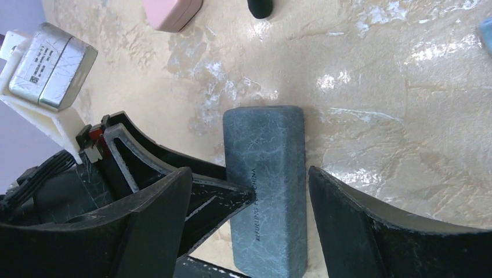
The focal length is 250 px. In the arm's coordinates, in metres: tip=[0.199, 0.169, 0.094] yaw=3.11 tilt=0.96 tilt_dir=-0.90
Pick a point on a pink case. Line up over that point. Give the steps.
Pink case: at (169, 14)
Going straight down, the gripper lands at: (316, 164)
Error right in the image ≈ -0.147 m
Error up in the image ≈ 0.141 m
Image right, in the arm's axes = (cos(yaw), sin(yaw)) = (cos(3.11), sin(3.11)) = (-1.000, 0.032)
Image up, in the arm's axes = (-sin(yaw), cos(yaw)) = (-0.032, -1.000)
Move = error right × image right + error up × image up = -0.147 × (-1.000, 0.032) + 0.141 × (-0.032, -1.000) = (0.142, -0.146) m
Target = tip + move = (0.199, 0.169) + (0.142, -0.146) = (0.341, 0.023) m
Distance to move = √(0.142² + (-0.146)²) = 0.204 m
Lined up already (within 0.02 m)? 0.204 ≥ 0.02, so no
